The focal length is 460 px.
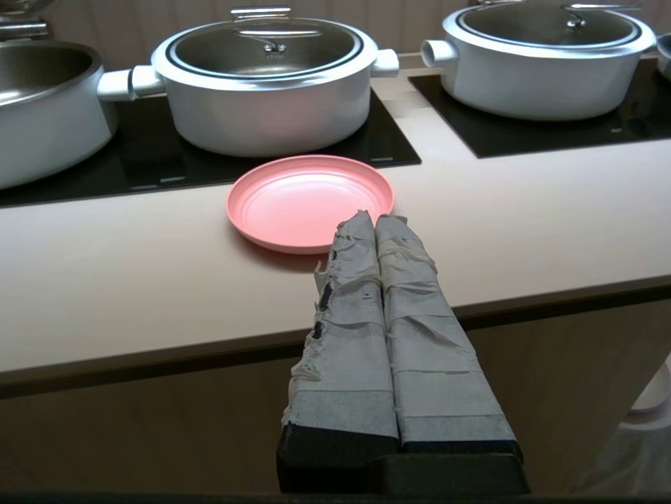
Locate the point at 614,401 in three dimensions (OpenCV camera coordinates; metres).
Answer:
(0.371, 0.199, 0.600)

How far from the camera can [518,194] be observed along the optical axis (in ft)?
1.895

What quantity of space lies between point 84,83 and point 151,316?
1.256 ft

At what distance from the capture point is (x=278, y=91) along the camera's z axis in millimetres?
570

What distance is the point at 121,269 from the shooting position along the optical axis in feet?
1.577

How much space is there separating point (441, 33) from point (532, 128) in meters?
0.365

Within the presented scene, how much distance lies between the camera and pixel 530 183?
23.43 inches

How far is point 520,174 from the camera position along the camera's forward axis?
61.5 centimetres

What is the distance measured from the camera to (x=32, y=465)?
1.508ft

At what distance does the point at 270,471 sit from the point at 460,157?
0.488 m

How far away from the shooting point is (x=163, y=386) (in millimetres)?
420

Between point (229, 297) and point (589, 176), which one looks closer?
point (229, 297)

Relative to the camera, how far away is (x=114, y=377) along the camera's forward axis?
0.403 metres

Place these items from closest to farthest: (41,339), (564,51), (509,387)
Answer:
(41,339) → (509,387) → (564,51)

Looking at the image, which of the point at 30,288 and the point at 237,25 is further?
the point at 237,25

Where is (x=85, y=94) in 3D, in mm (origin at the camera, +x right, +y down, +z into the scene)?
(-340, -214, 622)

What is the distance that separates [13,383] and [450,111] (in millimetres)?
702
